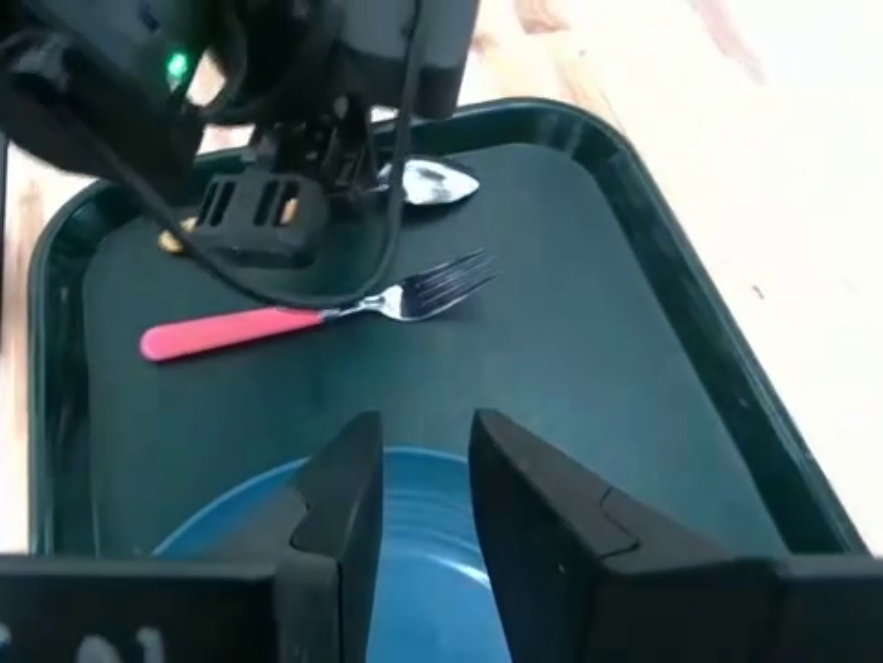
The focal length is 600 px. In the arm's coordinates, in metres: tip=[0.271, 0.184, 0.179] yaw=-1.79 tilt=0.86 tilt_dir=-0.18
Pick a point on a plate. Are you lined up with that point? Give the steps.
Plate: pixel (401, 507)
Where the gripper would land if it went straight down: (409, 568)
Offset right in the image: about -0.003 m
Offset up in the image: about 0.025 m
Image right, in the arm's axes = (cos(yaw), sin(yaw)) = (cos(-1.79), sin(-1.79)) = (-0.217, -0.976)
Image up, in the arm's axes = (-sin(yaw), cos(yaw)) = (0.976, -0.217)
Move = offset right * image right + offset up * image up = -0.003 * (-0.217, -0.976) + 0.025 * (0.976, -0.217) = (0.025, -0.002) m
Target = tip + move = (0.271, 0.184) + (0.025, -0.002) = (0.296, 0.182) m
Distance to move = sqrt(0.025^2 + (-0.002)^2) = 0.025 m
Lined up (within 0.02 m)? 0.025 >= 0.02, so no
